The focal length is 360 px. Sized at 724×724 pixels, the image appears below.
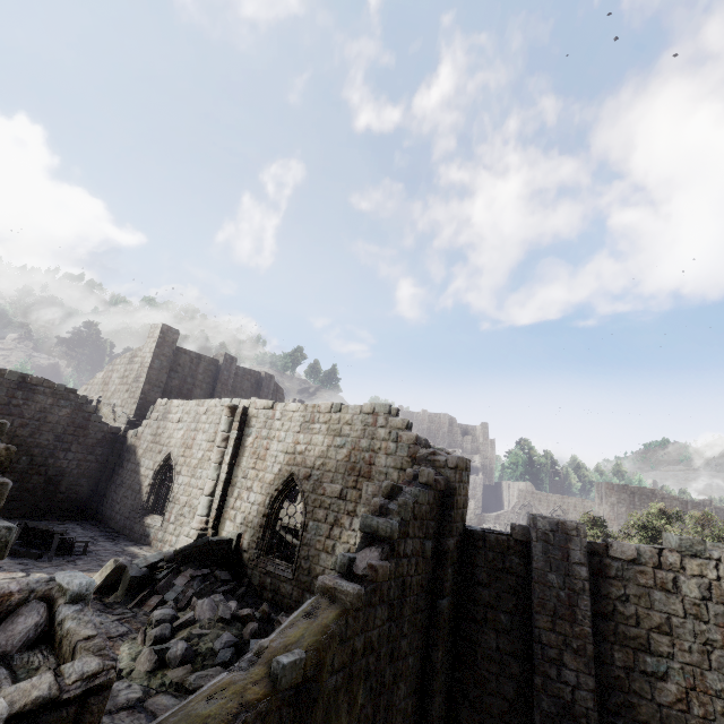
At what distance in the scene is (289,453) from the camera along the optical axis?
46.4ft

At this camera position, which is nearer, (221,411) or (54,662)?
(54,662)

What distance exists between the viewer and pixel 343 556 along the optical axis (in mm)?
7457

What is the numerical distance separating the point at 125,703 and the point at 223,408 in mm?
11622

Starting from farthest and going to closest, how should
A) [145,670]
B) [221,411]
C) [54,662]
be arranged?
[221,411], [145,670], [54,662]

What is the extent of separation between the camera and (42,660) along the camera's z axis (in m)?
3.10

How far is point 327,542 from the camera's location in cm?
1188

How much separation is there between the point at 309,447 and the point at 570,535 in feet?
28.4

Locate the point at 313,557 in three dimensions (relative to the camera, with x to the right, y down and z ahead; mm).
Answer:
(-1586, 6439, 11945)

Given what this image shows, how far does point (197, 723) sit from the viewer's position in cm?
427

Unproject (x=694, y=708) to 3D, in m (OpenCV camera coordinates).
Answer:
(7.48, 7.81, 8.16)

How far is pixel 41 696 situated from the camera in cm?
263

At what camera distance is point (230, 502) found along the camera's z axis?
48.9 ft

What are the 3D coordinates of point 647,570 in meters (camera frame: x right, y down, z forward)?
(7.24, 5.29, 9.18)

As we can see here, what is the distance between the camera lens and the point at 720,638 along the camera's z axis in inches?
331

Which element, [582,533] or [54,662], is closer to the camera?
[54,662]

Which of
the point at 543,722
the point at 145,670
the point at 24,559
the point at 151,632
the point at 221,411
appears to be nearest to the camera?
the point at 145,670

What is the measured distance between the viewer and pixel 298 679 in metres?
5.38

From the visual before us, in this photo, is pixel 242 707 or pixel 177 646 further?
pixel 177 646

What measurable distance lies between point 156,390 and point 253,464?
1183cm

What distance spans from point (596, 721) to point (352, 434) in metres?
9.24

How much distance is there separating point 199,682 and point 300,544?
221 inches

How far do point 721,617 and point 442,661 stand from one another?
662 cm
